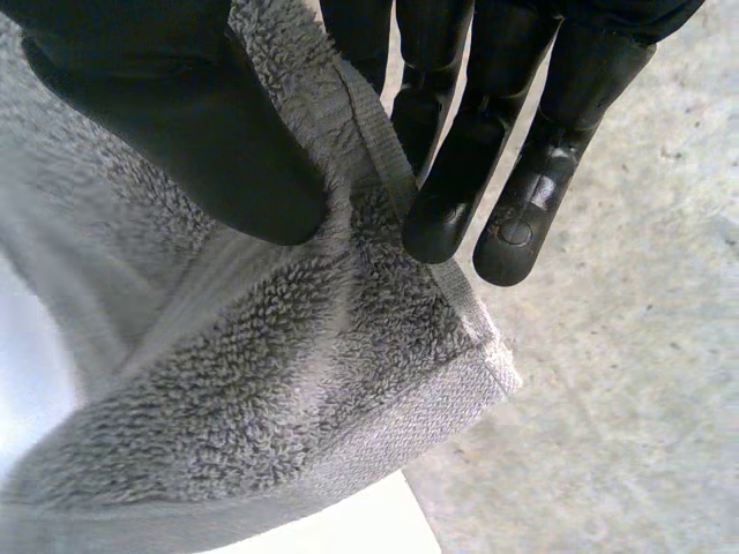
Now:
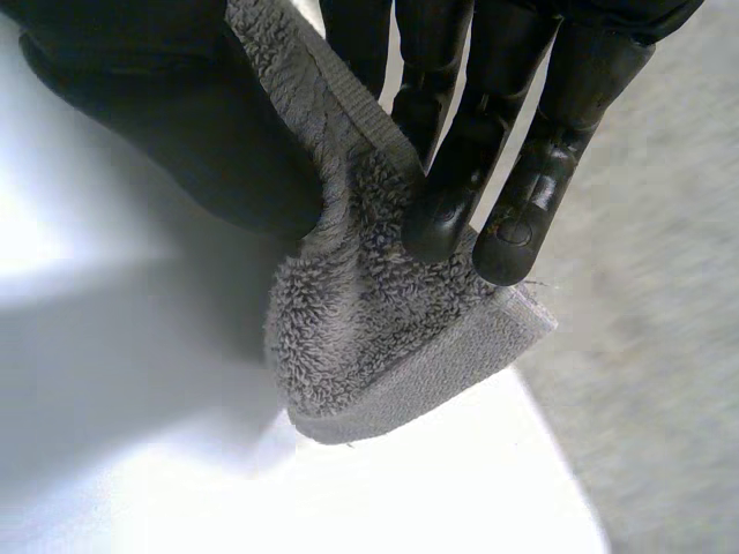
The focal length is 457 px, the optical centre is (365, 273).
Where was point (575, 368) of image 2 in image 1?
[443, 463]
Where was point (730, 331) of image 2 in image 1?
[552, 434]
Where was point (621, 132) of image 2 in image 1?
[466, 274]
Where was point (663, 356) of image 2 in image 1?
[506, 453]
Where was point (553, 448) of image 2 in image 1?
[427, 533]
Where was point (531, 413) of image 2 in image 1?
[408, 502]
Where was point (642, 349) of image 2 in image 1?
[491, 447]
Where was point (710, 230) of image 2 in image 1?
[532, 353]
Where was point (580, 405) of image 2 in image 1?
[448, 495]
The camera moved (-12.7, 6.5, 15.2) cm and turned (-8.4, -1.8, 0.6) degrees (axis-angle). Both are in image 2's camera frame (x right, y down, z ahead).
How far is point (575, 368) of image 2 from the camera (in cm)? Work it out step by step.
In image 1: (443, 463)
Lens distortion: small
Corrected for the turn = (443, 463) rotated by (8.4, 1.8, -0.6) degrees = (455, 388)
Parallax in x = 455 - 575 = -120 px
Pixels from centre = 455 - 365 = 90 px
Depth = (focal length * move right - pixels from centre * move ahead) / parallax = (457 * (-12.7) - 90 * 15.2) / (-120) = (-5803.9 - 1368) / (-120) = -7171.9 / (-120) = 59.8 cm
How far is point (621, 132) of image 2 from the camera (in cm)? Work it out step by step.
In image 1: (466, 274)
Lens distortion: small
Corrected for the turn = (466, 274) rotated by (8.4, 1.8, -0.6) degrees = (482, 205)
Parallax in x = 482 - 621 = -139 px
Pixels from centre = 482 - 365 = 117 px
Depth = (focal length * move right - pixels from centre * move ahead) / parallax = (457 * (-12.7) - 117 * 15.2) / (-139) = (-5803.9 - 1778.4) / (-139) = -7582.3 / (-139) = 54.5 cm
